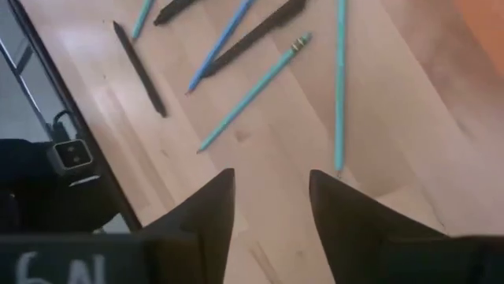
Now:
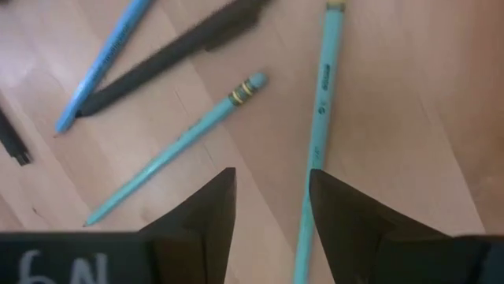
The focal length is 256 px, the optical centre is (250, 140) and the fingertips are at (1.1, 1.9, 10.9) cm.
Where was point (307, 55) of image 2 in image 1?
[332, 20]
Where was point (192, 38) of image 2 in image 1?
[268, 22]
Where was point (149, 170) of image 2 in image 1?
[242, 104]
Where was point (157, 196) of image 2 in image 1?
[247, 121]
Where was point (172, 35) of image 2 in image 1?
[258, 23]
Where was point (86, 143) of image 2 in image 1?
[203, 95]
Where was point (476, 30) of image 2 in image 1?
out of view
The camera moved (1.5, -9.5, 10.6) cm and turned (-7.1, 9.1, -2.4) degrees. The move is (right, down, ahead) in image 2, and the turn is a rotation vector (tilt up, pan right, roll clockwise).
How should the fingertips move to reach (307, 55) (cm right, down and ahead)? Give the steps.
Same point in image 1: (332, 20)
Lens distortion: small
Without the rotation = (332, 20) rotated by (7.1, -9.1, 2.4) degrees = (299, -13)
Parallax in y = -13 - 55 = -68 px
Pixels from centre = -13 - 140 = -153 px
Depth = (focal length · move down - pixels from centre · move ahead) / parallax = (256 · (-9.5) - (-153) · 10.6) / (-68) = (-2432 - (-1621.8)) / (-68) = -810.2 / (-68) = 11.9 cm
Right of the camera = (x - centre x) · depth / focal length = (307 - 250) · 11.9 / 256 = 2.6 cm
Down from the camera = (y - centre y) · depth / focal length = (55 - 140) · 11.9 / 256 = -4.0 cm
Offset = (right, down, depth) - fingertips = (2.6, -4.0, 11.9) - (1.1, 1.9, 10.9) = (1.5, -5.9, 1.0) cm
Would the fingertips close on that exact spot? no
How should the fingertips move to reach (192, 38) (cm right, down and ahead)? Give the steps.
Same point in image 1: (268, 22)
Lens distortion: small
Without the rotation = (268, 22) rotated by (7.1, -9.1, 2.4) degrees = (233, -19)
Parallax in y = -19 - 38 = -57 px
Pixels from centre = -19 - 140 = -159 px
Depth = (focal length · move down - pixels from centre · move ahead) / parallax = (256 · (-9.5) - (-159) · 10.6) / (-57) = (-2432 - (-1685.4)) / (-57) = -746.6 / (-57) = 13.1 cm
Right of the camera = (x - centre x) · depth / focal length = (192 - 250) · 13.1 / 256 = -3.0 cm
Down from the camera = (y - centre y) · depth / focal length = (38 - 140) · 13.1 / 256 = -5.2 cm
Offset = (right, down, depth) - fingertips = (-3.0, -5.2, 13.1) - (1.1, 1.9, 10.9) = (-4.1, -7.1, 2.2) cm
Would the fingertips close on that exact spot? no
